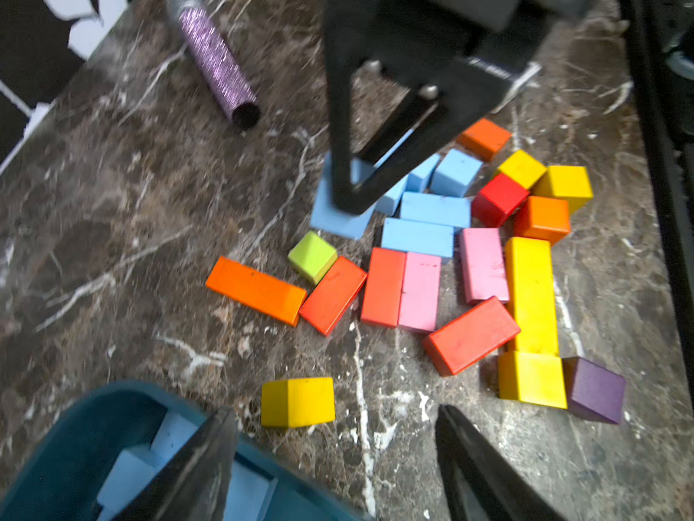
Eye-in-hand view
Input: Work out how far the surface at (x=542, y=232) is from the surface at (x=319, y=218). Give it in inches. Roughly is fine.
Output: 8
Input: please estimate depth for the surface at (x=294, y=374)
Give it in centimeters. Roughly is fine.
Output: 24
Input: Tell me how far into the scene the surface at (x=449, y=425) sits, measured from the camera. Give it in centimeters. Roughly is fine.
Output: 9
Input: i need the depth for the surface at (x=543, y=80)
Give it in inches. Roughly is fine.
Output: 13
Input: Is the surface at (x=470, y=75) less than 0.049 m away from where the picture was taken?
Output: nope
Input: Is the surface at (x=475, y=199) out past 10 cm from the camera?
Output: yep
